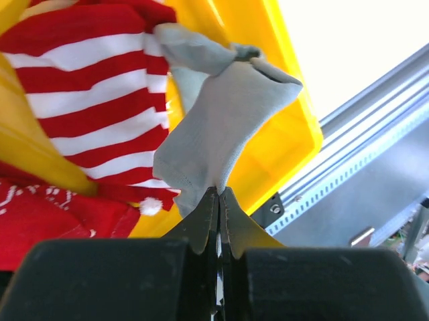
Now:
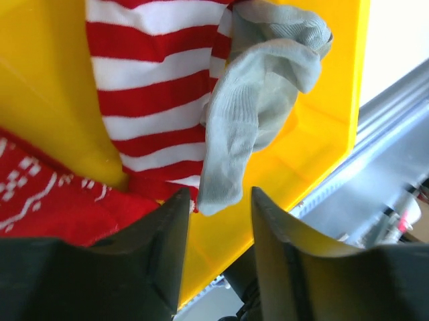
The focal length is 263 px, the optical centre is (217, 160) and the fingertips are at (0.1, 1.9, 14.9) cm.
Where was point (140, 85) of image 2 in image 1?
[77, 109]
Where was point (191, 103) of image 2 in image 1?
[132, 119]
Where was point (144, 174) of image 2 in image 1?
[103, 181]
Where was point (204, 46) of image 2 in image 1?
[133, 69]
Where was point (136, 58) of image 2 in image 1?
[62, 90]
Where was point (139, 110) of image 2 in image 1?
[78, 130]
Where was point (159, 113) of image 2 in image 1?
[99, 130]
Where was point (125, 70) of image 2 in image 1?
[56, 100]
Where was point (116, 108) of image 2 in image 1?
[57, 130]
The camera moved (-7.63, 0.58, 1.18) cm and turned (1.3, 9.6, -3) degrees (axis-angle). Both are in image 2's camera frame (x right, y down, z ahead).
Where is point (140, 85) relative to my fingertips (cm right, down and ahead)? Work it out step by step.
Same point in image 1: (77, 109)
Lens distortion: small
Without the rotation = (77, 109) rotated by (-1.3, -9.6, 3) degrees = (18, 101)
Disparity in x = 18 - 140 = -122 px
Pixels from centre = 18 - 217 = -199 px
Depth = (focal length · move right - pixels from centre · move ahead) / disparity = (263 · (-7.63) - (-199) · 1.18) / (-122) = (-2006.69 - (-234.82)) / (-122) = -1771.87 / (-122) = 14.5 cm
Right of the camera = (x - centre x) · depth / focal length = (140 - 217) · 14.5 / 263 = -4.2 cm
Down from the camera = (y - centre y) · depth / focal length = (85 - 160) · 14.5 / 263 = -4.1 cm
Offset = (right, down, depth) - fingertips = (-4.2, -4.1, 14.5) - (0.1, 1.9, 14.9) = (-4.3, -6.0, -0.4) cm
Between the fingers? no
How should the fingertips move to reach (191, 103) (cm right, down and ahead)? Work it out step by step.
Same point in image 1: (132, 119)
Lens distortion: small
Without the rotation = (132, 119) rotated by (-1.3, -9.6, 3) degrees = (83, 116)
Disparity in x = 83 - 191 = -108 px
Pixels from centre = 83 - 217 = -134 px
Depth = (focal length · move right - pixels from centre · move ahead) / disparity = (263 · (-7.63) - (-134) · 1.18) / (-108) = (-2006.69 - (-158.12)) / (-108) = -1848.57 / (-108) = 17.1 cm
Right of the camera = (x - centre x) · depth / focal length = (191 - 217) · 17.1 / 263 = -1.7 cm
Down from the camera = (y - centre y) · depth / focal length = (103 - 160) · 17.1 / 263 = -3.7 cm
Offset = (right, down, depth) - fingertips = (-1.7, -3.7, 17.1) - (0.1, 1.9, 14.9) = (-1.8, -5.6, 2.2) cm
Between the fingers? no
